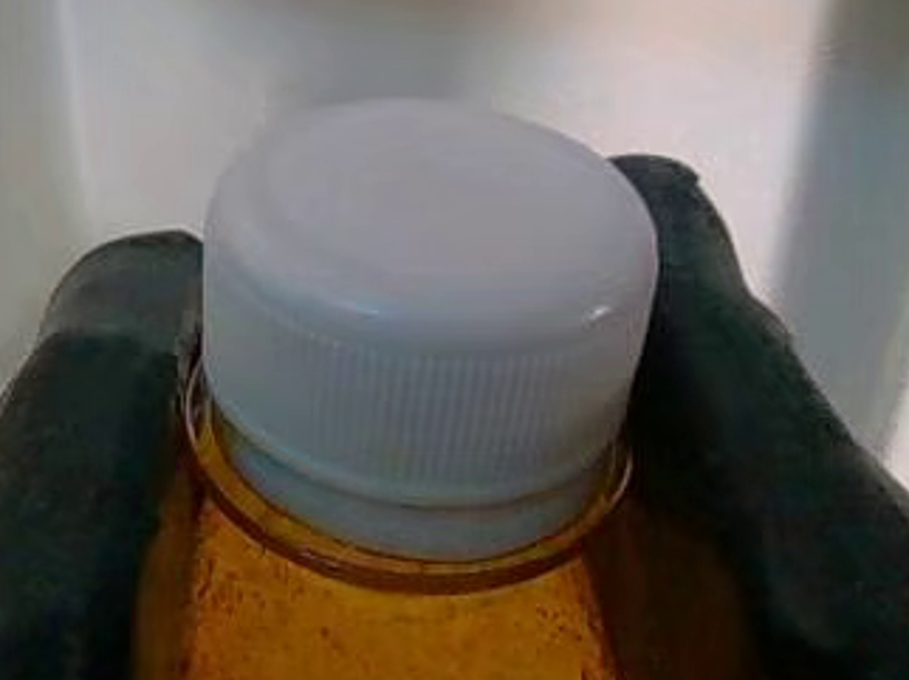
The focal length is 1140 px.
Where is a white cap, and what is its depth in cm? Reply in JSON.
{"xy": [427, 289], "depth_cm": 6.3}
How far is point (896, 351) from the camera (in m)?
0.28
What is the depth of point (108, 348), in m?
0.07
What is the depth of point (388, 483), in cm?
6.5
